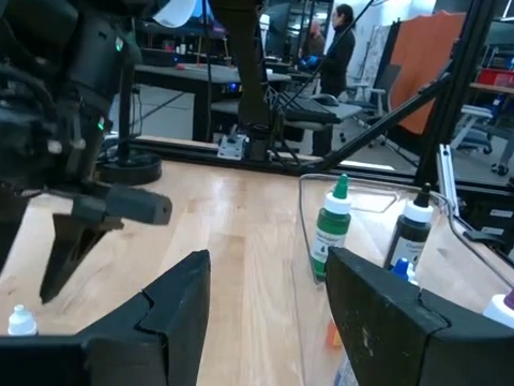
> In image terms, is the white cap at pixel (21, 322) left of the end effector?
Options: Yes | No
Yes
> Report the depth value at the white cap at pixel (21, 322).
Options: 53.5 centimetres | 24.5 centimetres
24.5 centimetres
